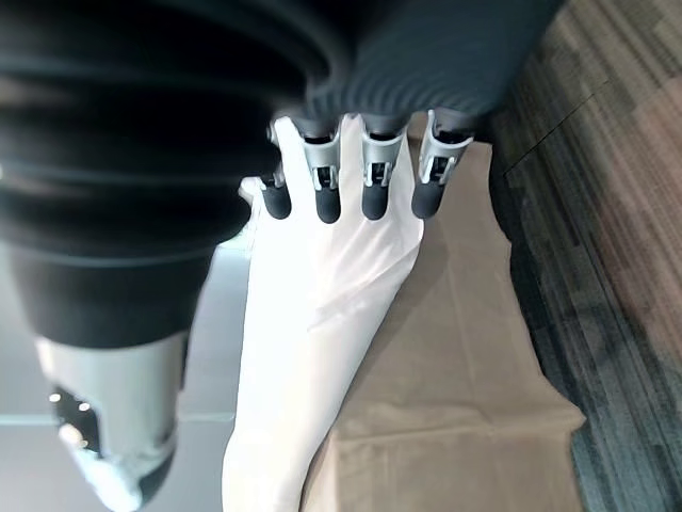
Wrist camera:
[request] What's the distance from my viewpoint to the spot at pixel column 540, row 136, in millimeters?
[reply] 791 millimeters
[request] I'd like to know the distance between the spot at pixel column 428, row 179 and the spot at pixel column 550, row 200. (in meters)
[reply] 0.780 meters
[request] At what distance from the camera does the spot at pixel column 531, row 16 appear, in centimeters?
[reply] 6.1 centimeters
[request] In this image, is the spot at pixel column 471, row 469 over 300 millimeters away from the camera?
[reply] yep
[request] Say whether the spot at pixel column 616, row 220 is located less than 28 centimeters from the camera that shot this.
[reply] nope
